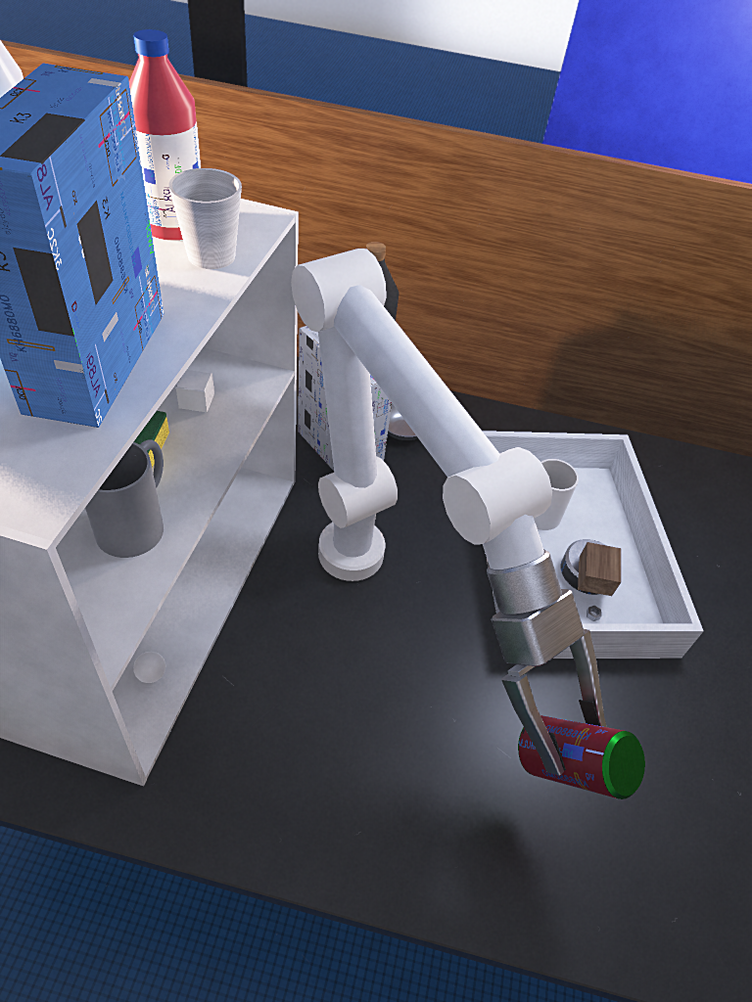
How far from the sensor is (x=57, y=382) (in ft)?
1.907

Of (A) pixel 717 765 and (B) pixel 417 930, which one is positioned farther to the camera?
(A) pixel 717 765

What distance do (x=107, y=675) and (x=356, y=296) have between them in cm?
47.1

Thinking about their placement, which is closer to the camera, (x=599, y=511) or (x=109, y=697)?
(x=109, y=697)

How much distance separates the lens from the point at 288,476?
1205 mm

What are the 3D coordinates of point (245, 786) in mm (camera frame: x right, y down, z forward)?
(-158, 344, 898)

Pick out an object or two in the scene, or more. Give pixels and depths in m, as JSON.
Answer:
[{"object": "mug", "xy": [130, 507], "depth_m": 0.755}]

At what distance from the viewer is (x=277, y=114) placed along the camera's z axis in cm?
131.4

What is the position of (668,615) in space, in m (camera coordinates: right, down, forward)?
(0.427, 0.168, 1.087)

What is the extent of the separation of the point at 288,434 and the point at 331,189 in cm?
54.9

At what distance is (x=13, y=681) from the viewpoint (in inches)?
29.56

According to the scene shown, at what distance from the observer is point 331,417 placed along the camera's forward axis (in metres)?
0.934

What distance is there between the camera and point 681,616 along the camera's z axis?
1.051 m

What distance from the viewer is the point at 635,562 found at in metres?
1.174

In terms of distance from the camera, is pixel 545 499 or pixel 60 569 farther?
pixel 545 499

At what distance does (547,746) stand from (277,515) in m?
0.575

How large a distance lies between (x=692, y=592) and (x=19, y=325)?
100.0 cm

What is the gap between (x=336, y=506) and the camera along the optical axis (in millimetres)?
1000
